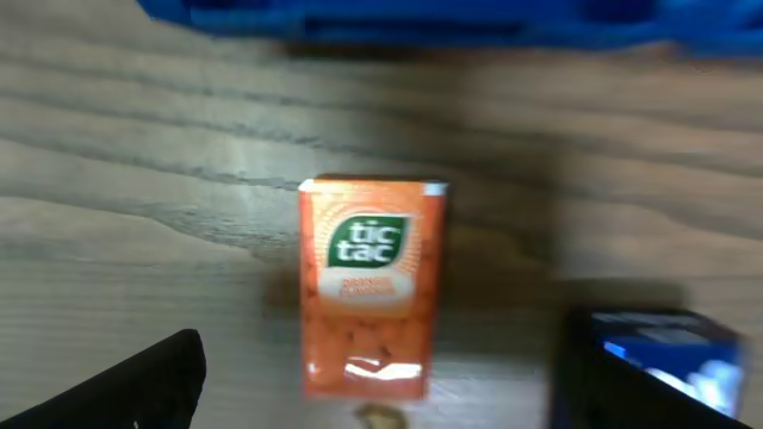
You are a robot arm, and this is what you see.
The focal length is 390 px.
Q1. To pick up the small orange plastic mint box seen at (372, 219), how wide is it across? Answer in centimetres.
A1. Approximately 3.8 cm.

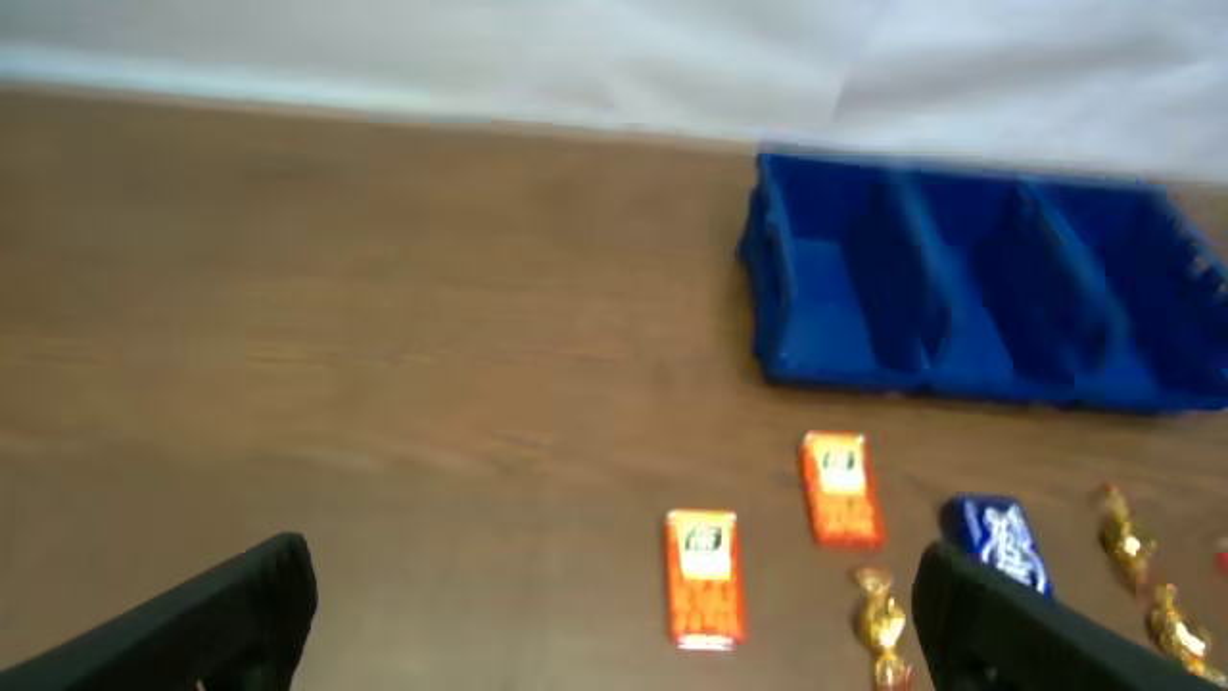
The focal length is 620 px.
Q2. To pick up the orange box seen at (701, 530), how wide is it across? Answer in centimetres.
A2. Approximately 3.7 cm.

